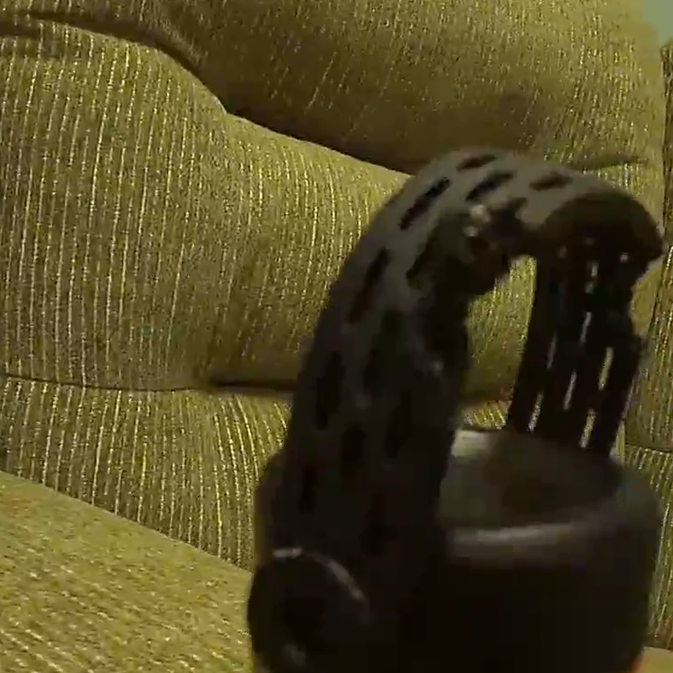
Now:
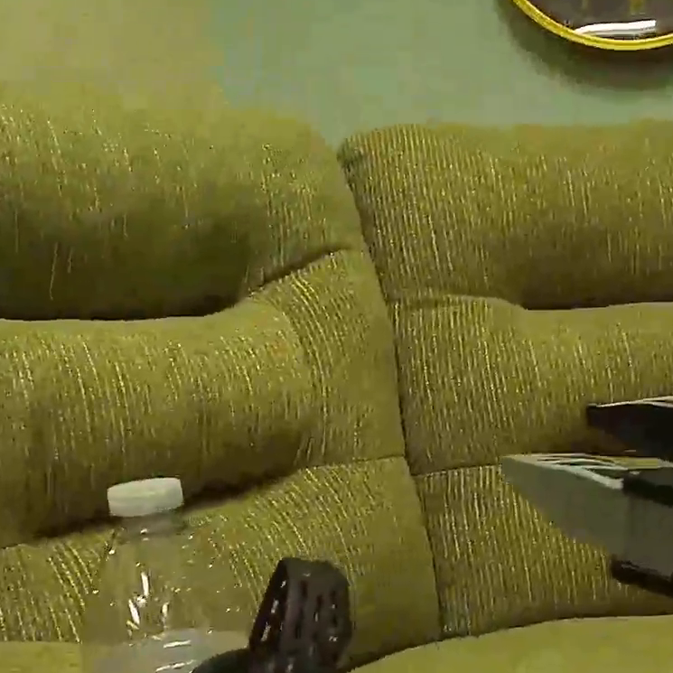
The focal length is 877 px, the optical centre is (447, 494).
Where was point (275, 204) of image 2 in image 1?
[586, 87]
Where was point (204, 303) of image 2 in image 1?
hidden
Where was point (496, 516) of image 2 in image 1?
out of view
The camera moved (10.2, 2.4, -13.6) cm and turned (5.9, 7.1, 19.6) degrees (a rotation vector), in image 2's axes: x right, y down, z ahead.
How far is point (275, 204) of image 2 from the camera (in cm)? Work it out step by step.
In image 1: (586, 87)
Lens distortion: too large to triangulate
Depth by eye ≈ 98.0 cm
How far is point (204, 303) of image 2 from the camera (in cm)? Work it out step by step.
In image 1: hidden, so can't triangulate
Depth by eye ≈ 94.7 cm
